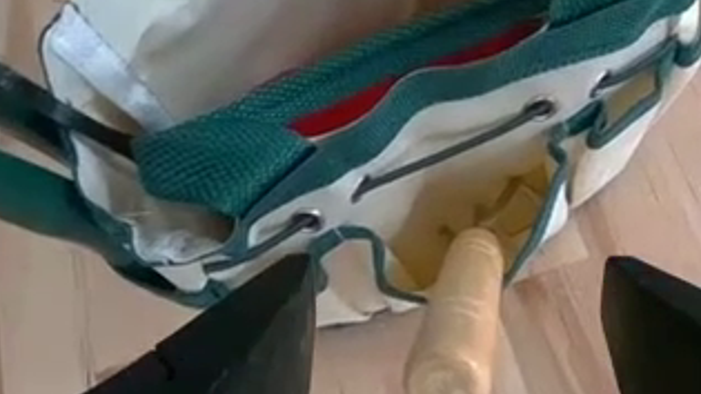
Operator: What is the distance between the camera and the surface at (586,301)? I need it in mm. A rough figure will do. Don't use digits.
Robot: Two hundred eighty-seven millimetres
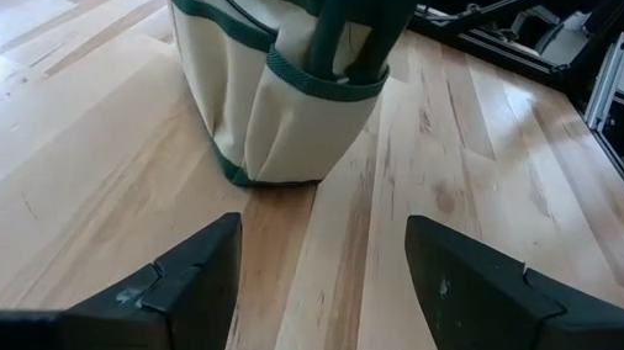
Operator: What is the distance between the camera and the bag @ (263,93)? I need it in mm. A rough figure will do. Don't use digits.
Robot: Two hundred twenty-one millimetres
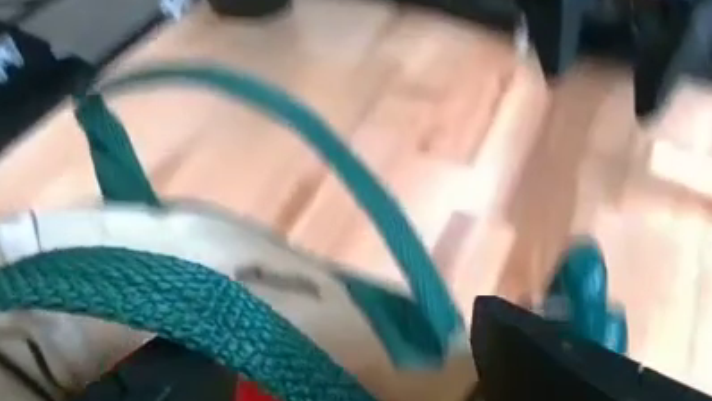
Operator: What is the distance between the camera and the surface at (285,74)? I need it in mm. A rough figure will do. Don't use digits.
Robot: Four hundred eighty-seven millimetres
